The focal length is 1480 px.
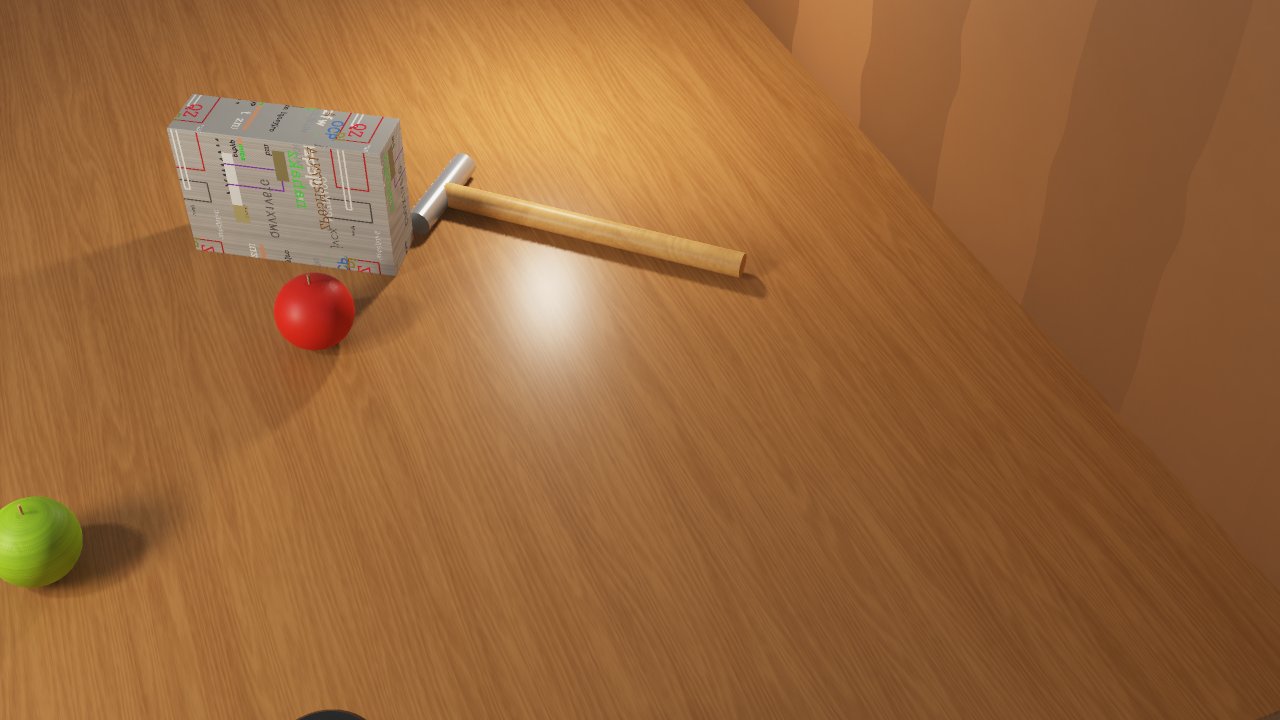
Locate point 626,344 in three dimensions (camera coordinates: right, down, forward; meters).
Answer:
(-0.013, -0.015, 1.383)

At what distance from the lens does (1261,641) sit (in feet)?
3.749

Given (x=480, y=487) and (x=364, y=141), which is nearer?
(x=480, y=487)

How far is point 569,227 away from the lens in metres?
1.482

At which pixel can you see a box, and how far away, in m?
(293, 183), 1.394 m

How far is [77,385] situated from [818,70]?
0.881m

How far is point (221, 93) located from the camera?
1684 mm

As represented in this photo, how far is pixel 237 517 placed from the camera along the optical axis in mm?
1222

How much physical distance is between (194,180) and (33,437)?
29.0 centimetres

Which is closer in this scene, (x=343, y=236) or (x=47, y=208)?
(x=343, y=236)

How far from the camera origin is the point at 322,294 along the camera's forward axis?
4.370 feet

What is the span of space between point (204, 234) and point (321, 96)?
29.1cm

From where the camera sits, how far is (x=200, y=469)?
126.1cm

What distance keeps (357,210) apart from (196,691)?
497 millimetres

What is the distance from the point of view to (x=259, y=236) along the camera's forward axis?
1448mm

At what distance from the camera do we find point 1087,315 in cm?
133.0

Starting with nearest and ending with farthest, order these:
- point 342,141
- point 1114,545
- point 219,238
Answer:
point 1114,545 → point 342,141 → point 219,238

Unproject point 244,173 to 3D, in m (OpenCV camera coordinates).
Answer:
(-0.374, -0.176, 1.397)
